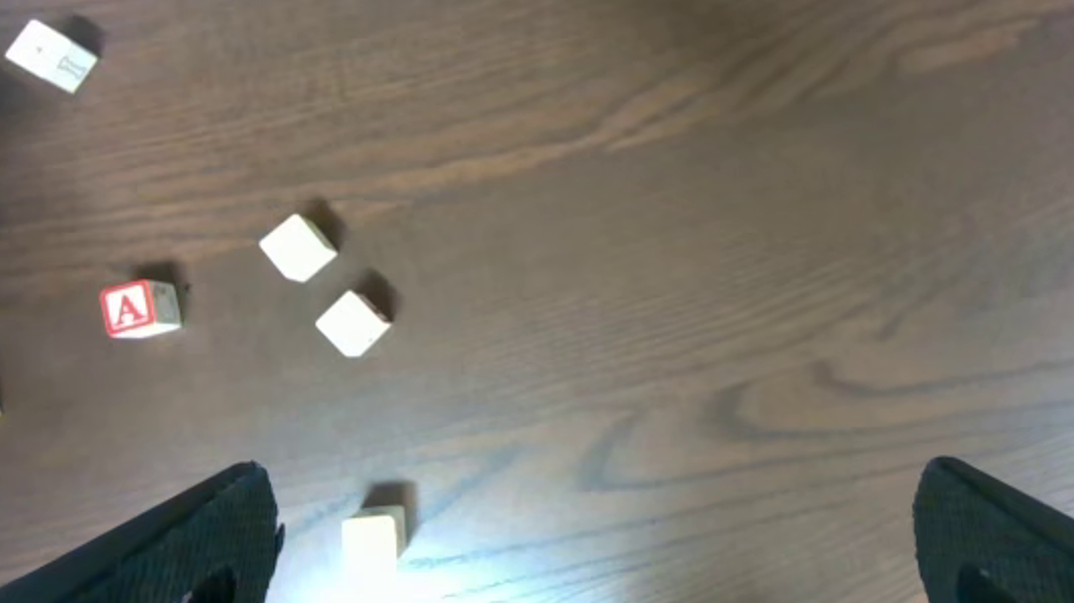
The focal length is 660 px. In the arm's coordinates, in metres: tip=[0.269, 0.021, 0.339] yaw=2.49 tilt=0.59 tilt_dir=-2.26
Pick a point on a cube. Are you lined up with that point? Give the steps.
Cube: at (138, 304)
Where the gripper would land: (572, 407)
Error right in the picture ≈ -0.274 m
Error up in the picture ≈ 0.062 m
Picture right, in the arm's axes = (cos(yaw), sin(yaw)) = (cos(2.49), sin(2.49)) = (-0.795, 0.606)
Picture up, in the arm's axes = (-sin(yaw), cos(yaw)) = (-0.606, -0.795)
Move = error right × picture right + error up × picture up = -0.274 × (-0.795, 0.606) + 0.062 × (-0.606, -0.795) = (0.180, -0.215) m
New position = tip + move = (0.269, 0.021) + (0.180, -0.215) = (0.449, -0.194) m
Distance to move = √(0.180² + (-0.215)²) = 0.280 m
Lined up (within 0.02 m)? 0.280 ≥ 0.02, so no
